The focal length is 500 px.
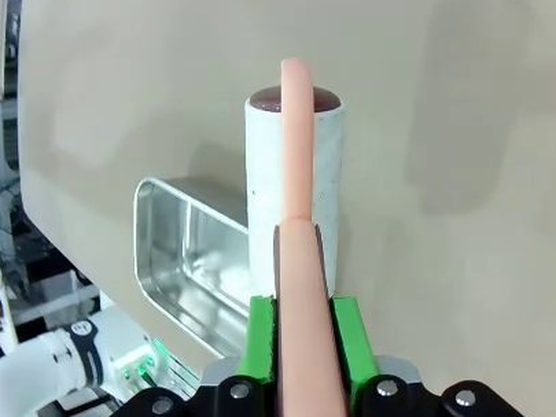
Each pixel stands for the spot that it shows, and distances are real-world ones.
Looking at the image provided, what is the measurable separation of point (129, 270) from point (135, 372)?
349mm

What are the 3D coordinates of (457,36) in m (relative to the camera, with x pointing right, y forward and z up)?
(0.106, 0.270, 0.103)

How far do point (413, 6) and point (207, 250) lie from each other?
29.6cm

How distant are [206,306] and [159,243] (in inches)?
2.95

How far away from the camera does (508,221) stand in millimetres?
273

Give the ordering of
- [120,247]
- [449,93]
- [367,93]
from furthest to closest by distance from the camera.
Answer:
[120,247] → [367,93] → [449,93]

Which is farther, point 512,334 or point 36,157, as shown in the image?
point 36,157

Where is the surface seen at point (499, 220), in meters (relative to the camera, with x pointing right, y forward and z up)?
(0.132, 0.277, -0.007)

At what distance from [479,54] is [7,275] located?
6.147 ft

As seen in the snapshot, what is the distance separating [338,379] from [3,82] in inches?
65.99

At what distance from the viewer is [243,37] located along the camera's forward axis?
388 mm

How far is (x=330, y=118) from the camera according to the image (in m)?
0.186

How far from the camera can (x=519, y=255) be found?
272 millimetres

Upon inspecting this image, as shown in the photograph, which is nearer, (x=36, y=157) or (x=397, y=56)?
(x=397, y=56)

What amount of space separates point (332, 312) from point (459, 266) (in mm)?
194

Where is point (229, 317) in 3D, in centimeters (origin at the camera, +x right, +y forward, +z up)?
(-4.5, 45.2, -10.1)

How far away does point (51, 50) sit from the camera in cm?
64.8

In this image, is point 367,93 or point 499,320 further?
point 367,93

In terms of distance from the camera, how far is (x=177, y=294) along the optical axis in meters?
0.476

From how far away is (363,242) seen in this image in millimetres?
349

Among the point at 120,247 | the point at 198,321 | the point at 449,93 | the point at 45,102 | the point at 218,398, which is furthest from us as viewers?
the point at 45,102

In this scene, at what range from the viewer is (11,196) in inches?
64.98

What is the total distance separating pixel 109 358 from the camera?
0.820 metres
